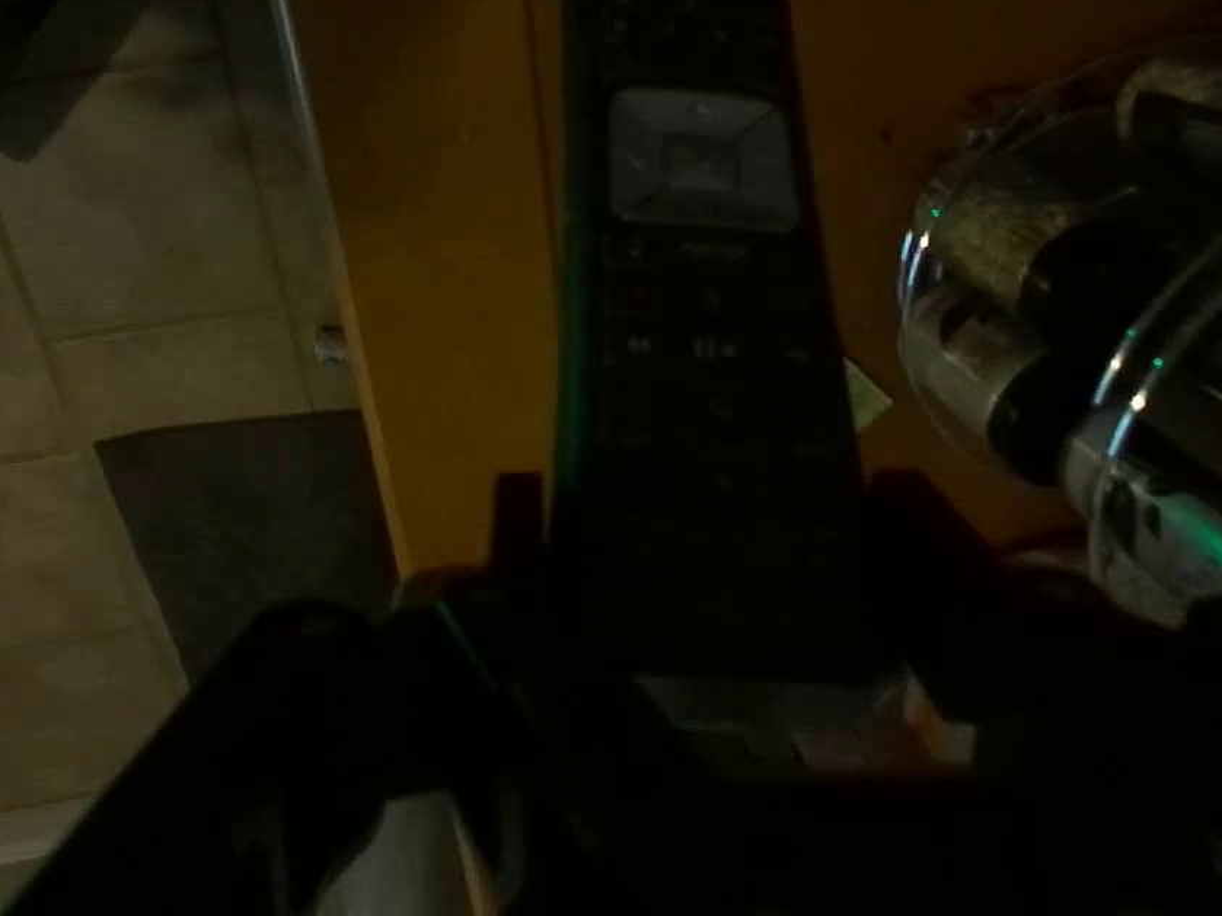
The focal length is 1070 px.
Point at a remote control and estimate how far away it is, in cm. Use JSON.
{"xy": [708, 462], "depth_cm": 15.8}
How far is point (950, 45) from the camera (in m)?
0.396
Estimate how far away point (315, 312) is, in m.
1.398
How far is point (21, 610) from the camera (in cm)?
160.0
